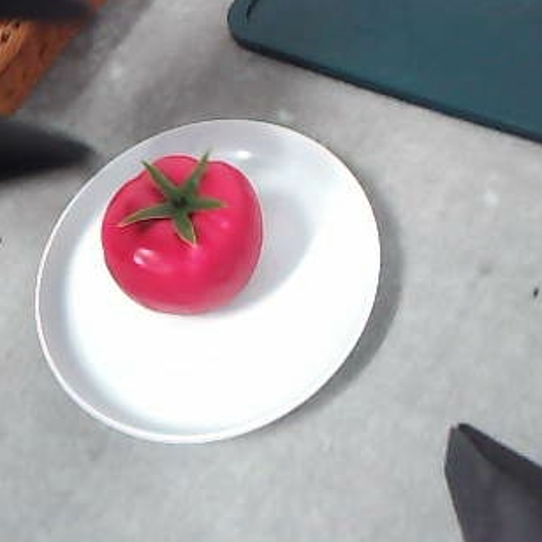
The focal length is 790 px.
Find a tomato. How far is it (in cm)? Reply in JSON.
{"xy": [182, 224], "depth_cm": 37.1}
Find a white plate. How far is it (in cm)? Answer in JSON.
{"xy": [161, 377], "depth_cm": 40.9}
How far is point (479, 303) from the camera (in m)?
0.380
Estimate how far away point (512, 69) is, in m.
0.428
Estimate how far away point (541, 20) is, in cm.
43.8
